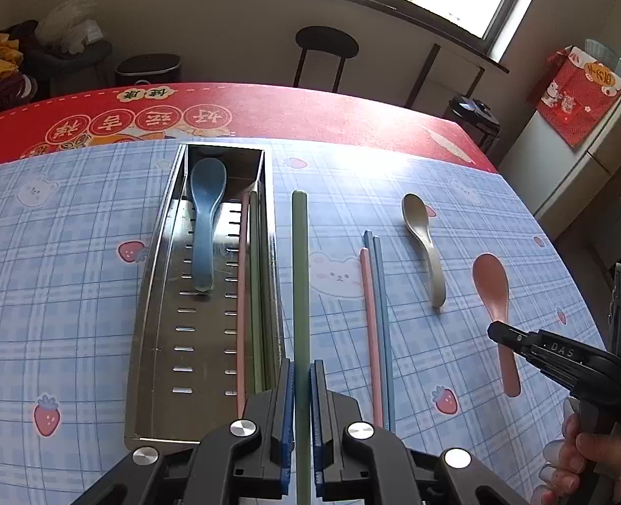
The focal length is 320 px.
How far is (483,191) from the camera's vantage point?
1.675 feet

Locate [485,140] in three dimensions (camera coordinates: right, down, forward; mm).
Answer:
(768, -512, 1187)

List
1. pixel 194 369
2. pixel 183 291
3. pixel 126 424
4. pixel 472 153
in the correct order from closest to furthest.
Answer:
pixel 126 424 < pixel 194 369 < pixel 183 291 < pixel 472 153

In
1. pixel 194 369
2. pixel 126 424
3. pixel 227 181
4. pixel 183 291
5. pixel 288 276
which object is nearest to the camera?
pixel 126 424

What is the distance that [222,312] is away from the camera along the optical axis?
0.238 metres

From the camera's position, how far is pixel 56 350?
17.5 centimetres

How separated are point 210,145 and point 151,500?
31.5 cm

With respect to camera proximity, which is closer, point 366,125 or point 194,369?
point 194,369

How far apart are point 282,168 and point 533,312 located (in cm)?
37.9

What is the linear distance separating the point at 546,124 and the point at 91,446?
6.952 ft

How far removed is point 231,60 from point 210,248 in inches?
44.37

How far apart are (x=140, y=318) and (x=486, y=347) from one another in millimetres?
319

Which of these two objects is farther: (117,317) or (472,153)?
(472,153)

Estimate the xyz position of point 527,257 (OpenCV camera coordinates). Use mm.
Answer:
(348, -1, 424)

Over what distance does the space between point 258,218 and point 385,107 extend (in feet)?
1.571

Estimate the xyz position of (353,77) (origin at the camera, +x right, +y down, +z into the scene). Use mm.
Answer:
(194, -788, 1260)

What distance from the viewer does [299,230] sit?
0.481 feet

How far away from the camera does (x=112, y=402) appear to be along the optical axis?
169 mm

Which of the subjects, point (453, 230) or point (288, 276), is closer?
point (288, 276)

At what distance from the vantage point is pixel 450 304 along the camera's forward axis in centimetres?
31.0

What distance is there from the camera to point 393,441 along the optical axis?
0.228ft

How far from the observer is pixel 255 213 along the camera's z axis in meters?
0.302

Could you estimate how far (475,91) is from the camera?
56.07 inches
